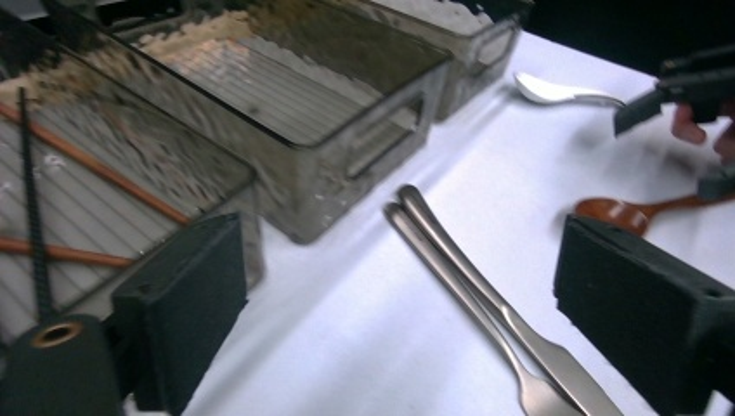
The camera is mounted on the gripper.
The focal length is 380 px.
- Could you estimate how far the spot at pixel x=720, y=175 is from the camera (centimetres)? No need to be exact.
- 24 centimetres
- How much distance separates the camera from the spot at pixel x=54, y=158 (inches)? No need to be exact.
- 10 inches
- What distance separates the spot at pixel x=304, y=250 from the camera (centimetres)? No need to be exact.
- 23 centimetres
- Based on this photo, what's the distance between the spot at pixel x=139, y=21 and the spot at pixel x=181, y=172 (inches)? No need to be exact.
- 8 inches
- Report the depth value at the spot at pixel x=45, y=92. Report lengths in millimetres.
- 272 millimetres
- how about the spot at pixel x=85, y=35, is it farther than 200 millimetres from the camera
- Yes
